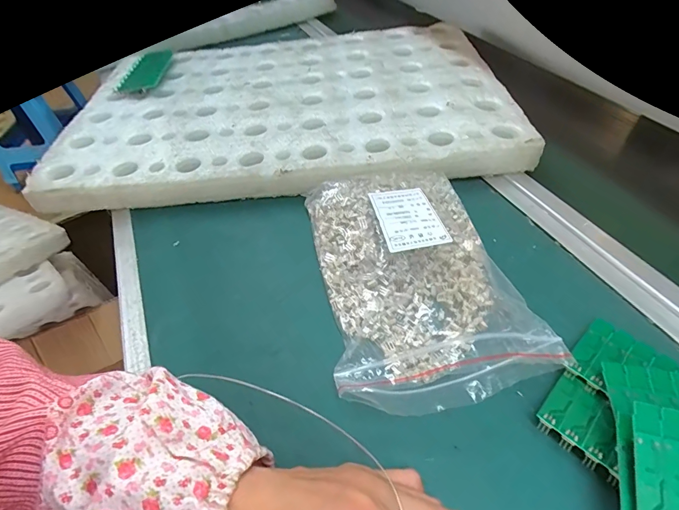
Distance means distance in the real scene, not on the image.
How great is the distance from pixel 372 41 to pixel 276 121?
0.912 ft

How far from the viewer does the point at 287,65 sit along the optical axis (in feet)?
1.965

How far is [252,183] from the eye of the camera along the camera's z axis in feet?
1.364

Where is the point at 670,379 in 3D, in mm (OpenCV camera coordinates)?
(215, 80, 252)

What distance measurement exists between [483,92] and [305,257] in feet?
1.062

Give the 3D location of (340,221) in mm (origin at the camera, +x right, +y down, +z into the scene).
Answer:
(1, -32, 359)

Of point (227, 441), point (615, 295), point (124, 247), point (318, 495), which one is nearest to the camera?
point (318, 495)

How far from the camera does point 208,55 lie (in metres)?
0.689

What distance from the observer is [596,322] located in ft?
0.989

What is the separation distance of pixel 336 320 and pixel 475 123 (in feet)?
0.943

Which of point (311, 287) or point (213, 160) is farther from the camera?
point (213, 160)

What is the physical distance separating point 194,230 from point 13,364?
19.0cm

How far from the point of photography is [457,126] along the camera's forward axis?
0.443 meters

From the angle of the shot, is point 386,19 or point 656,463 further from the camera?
point 386,19

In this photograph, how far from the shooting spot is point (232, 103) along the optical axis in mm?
527

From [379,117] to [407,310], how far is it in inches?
10.36

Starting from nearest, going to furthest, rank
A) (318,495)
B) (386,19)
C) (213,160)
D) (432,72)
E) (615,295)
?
1. (318,495)
2. (615,295)
3. (213,160)
4. (432,72)
5. (386,19)

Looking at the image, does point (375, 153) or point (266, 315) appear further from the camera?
point (375, 153)

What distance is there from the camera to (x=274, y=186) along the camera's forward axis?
1.391ft

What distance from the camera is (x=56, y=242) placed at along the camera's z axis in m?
0.650

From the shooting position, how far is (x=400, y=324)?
30.9 cm

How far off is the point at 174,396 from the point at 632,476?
0.825 ft

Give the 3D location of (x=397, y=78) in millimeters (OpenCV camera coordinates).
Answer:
(80, -245, 535)
